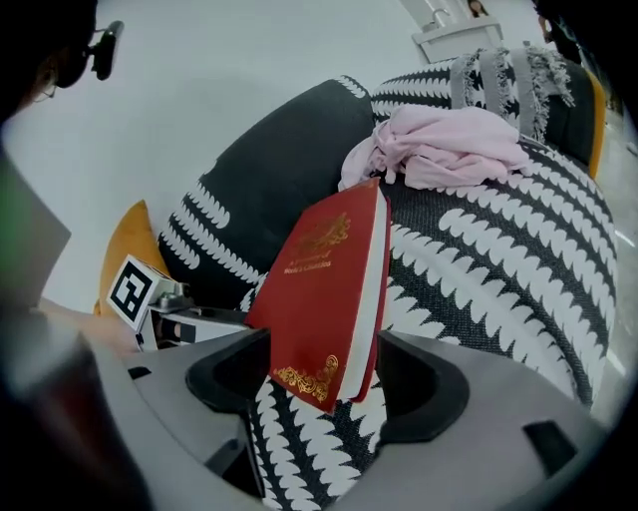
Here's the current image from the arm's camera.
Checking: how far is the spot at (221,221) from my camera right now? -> Somewhere near 30.7 centimetres.
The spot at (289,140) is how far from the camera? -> Its depth is about 30.8 centimetres.
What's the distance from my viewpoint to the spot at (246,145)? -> Roughly 29.2 centimetres from the viewpoint.
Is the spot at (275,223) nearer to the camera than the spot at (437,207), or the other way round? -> The spot at (437,207), I think.
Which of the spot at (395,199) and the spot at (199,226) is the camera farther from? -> It would be the spot at (199,226).
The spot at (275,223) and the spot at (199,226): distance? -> I'd say 18.4 centimetres.
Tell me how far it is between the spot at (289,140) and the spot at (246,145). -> Roughly 10.5 centimetres in a straight line.
